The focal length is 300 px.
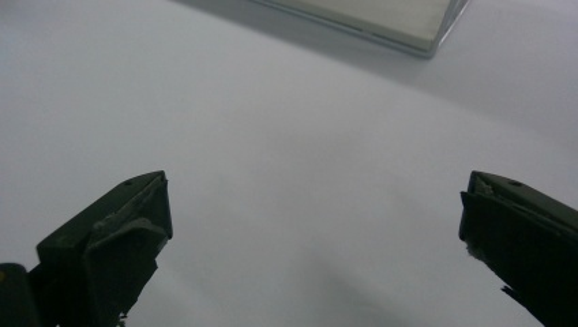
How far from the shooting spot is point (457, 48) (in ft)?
0.829

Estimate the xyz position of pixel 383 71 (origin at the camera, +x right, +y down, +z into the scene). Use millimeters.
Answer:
(77, -74, 239)

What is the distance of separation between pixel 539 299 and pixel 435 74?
0.206m

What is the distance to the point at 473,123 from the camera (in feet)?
0.663

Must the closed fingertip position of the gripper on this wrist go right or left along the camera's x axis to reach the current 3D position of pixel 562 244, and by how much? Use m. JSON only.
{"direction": "right", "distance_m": 0.048}

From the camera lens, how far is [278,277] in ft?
0.479

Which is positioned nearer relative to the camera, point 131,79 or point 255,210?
point 255,210

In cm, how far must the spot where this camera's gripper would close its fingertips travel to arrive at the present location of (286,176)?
7.0

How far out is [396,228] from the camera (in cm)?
16.0

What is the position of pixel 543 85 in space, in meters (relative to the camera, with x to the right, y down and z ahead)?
(0.193, -0.059, 0.223)

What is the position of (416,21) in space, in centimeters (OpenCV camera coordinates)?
(11.1, -12.3, 25.5)

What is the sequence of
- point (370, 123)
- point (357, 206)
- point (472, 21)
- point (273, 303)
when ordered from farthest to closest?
point (472, 21)
point (370, 123)
point (357, 206)
point (273, 303)

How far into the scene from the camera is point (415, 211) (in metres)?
0.165

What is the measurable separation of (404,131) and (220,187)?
0.126 metres

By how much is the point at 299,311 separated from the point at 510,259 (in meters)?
0.093

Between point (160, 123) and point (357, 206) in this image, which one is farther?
point (160, 123)

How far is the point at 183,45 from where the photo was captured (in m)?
0.267

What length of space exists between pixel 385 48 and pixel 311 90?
0.086m

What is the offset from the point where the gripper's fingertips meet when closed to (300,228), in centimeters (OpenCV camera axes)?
(-0.2, 2.9, 4.9)

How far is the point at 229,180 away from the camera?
18.1 centimetres

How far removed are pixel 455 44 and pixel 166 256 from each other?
27.8cm

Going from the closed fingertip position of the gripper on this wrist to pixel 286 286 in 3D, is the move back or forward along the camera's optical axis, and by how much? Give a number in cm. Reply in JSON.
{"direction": "forward", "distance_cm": 3.1}

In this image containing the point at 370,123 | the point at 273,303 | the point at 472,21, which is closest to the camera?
the point at 273,303

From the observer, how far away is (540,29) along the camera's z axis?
264 millimetres

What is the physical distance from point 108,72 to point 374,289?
0.257 meters

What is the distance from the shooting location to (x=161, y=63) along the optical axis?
0.252 m

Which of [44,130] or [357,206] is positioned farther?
[44,130]
